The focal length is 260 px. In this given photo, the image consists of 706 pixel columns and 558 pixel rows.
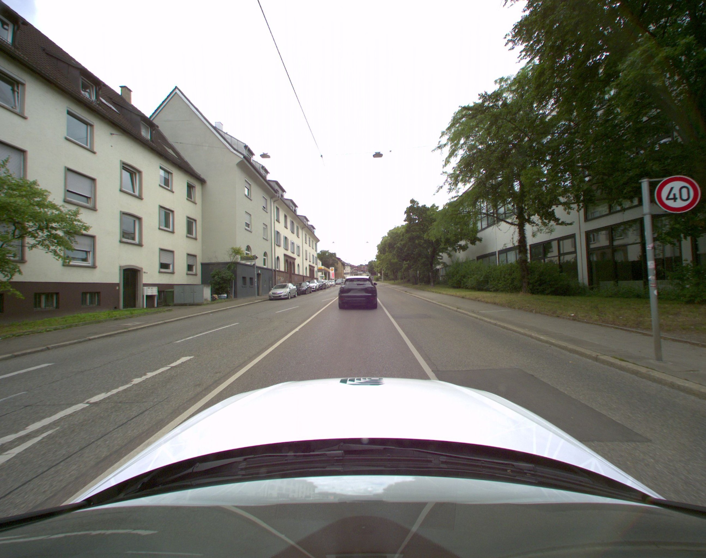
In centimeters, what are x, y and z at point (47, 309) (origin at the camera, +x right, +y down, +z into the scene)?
(-1347, 136, 1147)

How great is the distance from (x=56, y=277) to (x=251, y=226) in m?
15.1

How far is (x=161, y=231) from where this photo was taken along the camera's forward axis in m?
18.0

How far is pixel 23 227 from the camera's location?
937cm

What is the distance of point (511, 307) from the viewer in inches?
438

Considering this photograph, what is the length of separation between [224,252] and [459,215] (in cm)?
1874

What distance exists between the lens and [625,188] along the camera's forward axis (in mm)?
6676

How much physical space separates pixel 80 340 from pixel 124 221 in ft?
40.3

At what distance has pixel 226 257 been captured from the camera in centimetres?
2228

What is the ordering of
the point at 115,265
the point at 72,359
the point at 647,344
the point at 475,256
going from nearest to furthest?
the point at 647,344 → the point at 72,359 → the point at 115,265 → the point at 475,256

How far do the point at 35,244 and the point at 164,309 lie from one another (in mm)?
5776

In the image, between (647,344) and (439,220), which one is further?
(439,220)

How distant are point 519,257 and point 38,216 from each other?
2068cm

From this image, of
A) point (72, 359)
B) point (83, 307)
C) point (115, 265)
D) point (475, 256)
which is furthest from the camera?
point (475, 256)

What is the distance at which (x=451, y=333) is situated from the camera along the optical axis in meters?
7.21

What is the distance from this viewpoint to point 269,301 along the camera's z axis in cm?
2116

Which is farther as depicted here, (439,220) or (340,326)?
(439,220)

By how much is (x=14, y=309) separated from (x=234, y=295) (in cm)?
1222

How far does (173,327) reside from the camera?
32.7ft

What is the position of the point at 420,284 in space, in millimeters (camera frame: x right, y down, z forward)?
(8561, 1007, 36303)

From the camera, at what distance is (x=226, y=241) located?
22316 millimetres

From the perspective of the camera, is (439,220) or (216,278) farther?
(216,278)

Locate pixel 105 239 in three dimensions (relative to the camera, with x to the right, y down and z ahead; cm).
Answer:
(-1342, -198, 1405)
